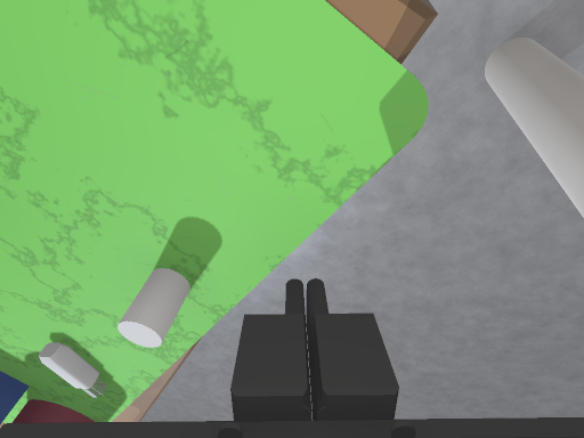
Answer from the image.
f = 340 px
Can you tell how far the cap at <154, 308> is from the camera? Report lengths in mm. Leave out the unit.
137
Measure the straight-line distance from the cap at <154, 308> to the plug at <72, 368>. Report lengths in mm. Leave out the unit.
143
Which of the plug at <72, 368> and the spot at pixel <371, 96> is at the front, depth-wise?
spot at pixel <371, 96>
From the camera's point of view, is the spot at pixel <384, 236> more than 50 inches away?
Nope.
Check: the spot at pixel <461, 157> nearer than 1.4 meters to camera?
Yep.
